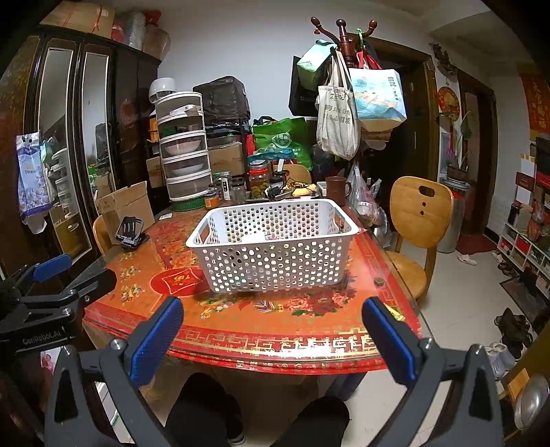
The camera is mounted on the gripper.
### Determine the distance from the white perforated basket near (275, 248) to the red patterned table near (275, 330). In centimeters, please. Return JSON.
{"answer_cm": 13.8}

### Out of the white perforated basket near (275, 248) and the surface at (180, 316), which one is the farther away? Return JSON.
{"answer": "white perforated basket near (275, 248)"}

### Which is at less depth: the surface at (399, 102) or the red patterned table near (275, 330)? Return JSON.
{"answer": "red patterned table near (275, 330)"}

